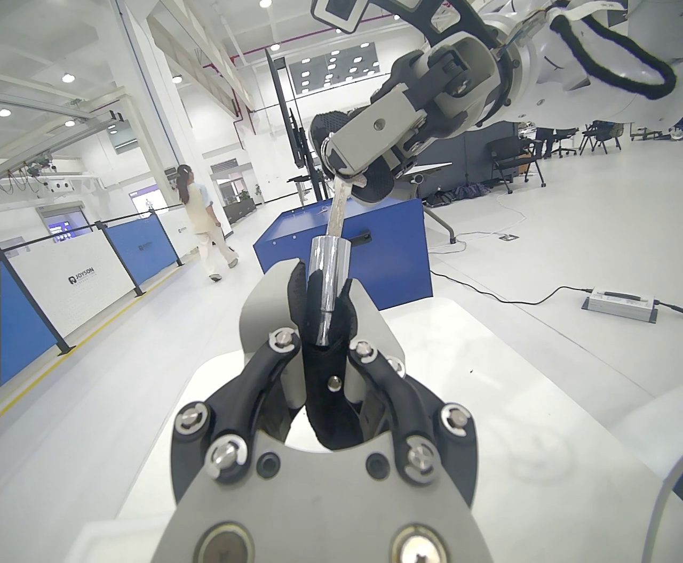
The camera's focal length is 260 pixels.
1. Taking depth into account, what's the distance between the point at [73, 392] and the point at [558, 219]?
A. 27.6 feet
B. 14.2 feet
C. 7.3 feet
B
2. camera to the point at [73, 392] distance pls
A. 4.0 feet
B. 5.8 feet
B
3. What is the depth value of the point at [127, 458]?
A. 3.7 feet
B. 2.0 feet
A
4. what is distance of the point at [164, 444] to the camera
A. 4.1 feet
B. 2.3 feet
C. 1.3 feet
C
5. How long would a straight line from the point at [164, 444] to the point at [127, 458] be?
A. 6.1 feet
B. 2.3 feet
C. 1.4 feet
D. 3.7 feet
D
6. Who's farther from the camera here, the point at [558, 219] or the point at [65, 243]?
A. the point at [65, 243]
B. the point at [558, 219]
A
7. what depth is the point at [408, 222] at
A. 7.8 feet
B. 1.9 feet
C. 3.9 feet
D. 1.0 feet
B
